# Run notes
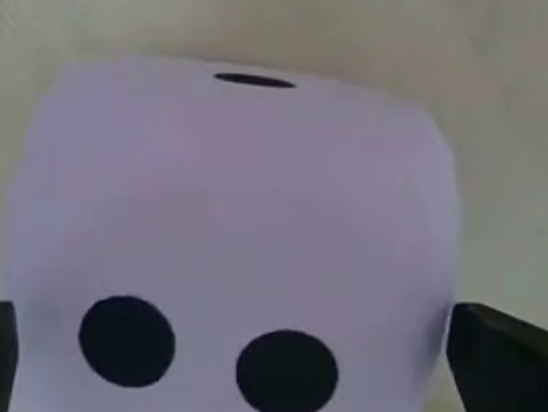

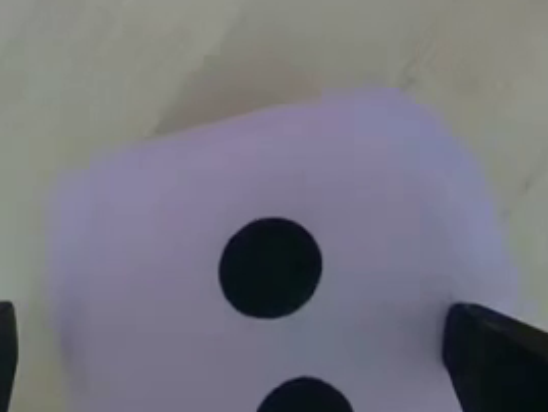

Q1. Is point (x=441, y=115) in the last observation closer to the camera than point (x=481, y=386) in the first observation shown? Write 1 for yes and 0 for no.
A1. 0

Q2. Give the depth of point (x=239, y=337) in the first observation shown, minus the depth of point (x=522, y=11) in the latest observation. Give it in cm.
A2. -7.6 cm

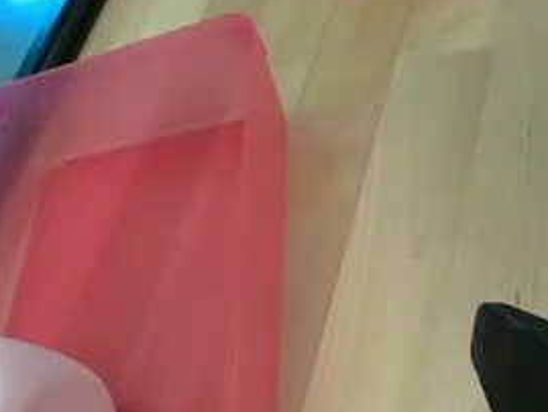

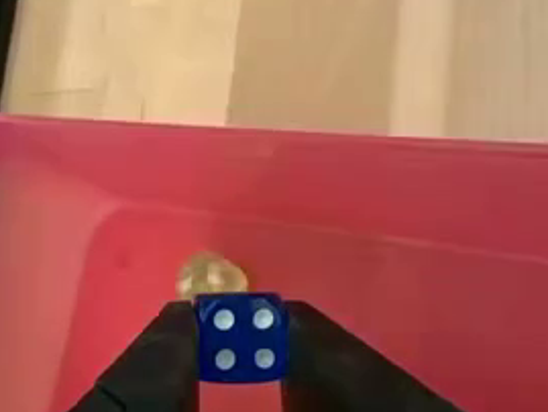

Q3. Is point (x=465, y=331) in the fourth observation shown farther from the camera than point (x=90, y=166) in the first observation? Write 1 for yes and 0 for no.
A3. 1

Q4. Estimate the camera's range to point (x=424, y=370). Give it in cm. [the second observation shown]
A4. 12.6 cm

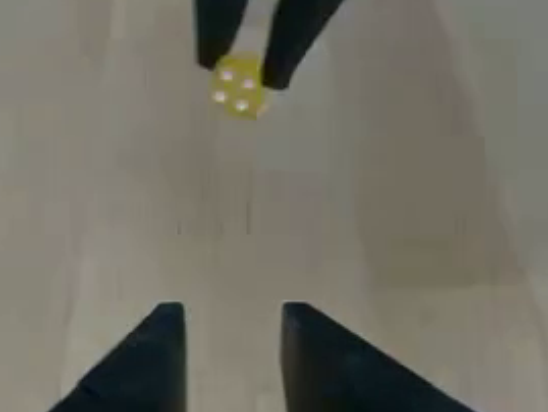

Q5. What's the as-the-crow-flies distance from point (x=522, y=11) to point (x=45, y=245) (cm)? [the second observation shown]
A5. 15.3 cm

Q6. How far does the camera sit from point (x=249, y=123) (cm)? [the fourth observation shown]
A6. 20.3 cm

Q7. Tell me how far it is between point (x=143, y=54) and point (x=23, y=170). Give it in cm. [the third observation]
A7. 12.0 cm

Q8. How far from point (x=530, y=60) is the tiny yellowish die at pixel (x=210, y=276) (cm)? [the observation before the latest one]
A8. 9.8 cm

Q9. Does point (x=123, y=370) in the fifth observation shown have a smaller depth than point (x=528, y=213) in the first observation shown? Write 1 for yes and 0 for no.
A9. 1

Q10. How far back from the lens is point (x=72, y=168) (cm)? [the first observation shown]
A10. 12.0 cm

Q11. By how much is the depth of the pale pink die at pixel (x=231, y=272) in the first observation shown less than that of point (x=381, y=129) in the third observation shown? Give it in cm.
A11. 23.4 cm

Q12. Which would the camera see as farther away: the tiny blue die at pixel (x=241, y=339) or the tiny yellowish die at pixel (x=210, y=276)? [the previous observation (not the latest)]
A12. the tiny yellowish die

